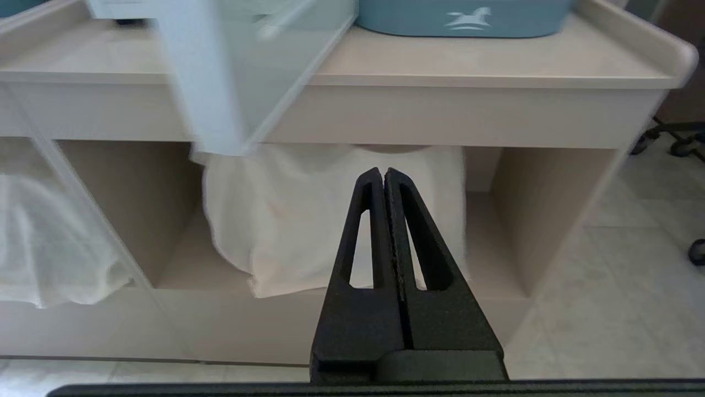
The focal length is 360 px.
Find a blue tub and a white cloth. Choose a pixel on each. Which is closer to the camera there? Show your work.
Blue tub: at (446, 18), depth ~ 49.7 cm
White cloth: at (280, 189), depth ~ 68.5 cm
Depths: 49.7 < 68.5
Closer to the camera: blue tub
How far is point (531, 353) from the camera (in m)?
1.094
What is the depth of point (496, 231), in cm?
88.9
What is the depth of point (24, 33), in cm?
47.5
